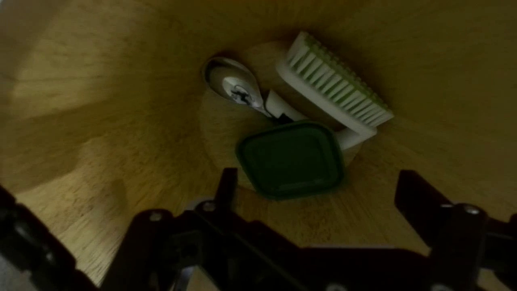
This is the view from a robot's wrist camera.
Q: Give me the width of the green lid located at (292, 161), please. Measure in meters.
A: 0.09 meters.
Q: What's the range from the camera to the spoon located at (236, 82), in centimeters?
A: 24 centimeters.
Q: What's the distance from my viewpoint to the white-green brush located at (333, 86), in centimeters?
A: 22 centimeters.
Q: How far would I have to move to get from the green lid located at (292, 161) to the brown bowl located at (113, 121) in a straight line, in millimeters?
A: 155 millimeters.
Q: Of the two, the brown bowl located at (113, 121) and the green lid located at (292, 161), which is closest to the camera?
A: The brown bowl.
